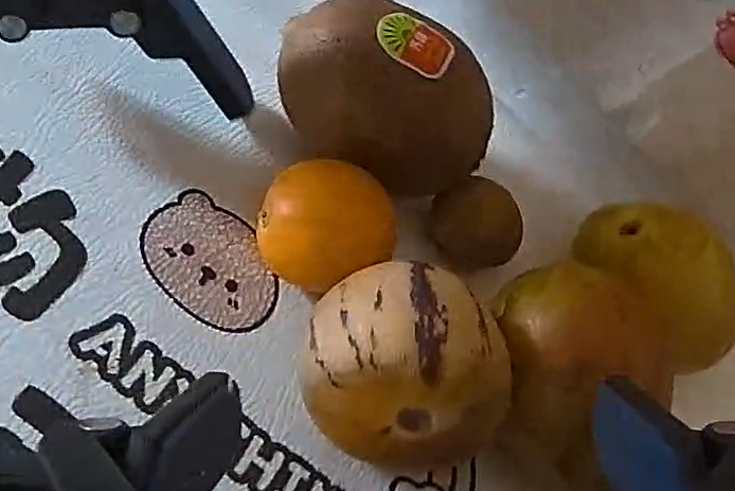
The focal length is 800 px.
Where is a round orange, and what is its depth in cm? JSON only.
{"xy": [329, 218], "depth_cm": 18.9}
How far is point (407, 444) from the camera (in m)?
0.173
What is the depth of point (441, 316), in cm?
16.7
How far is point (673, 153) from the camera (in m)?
0.263
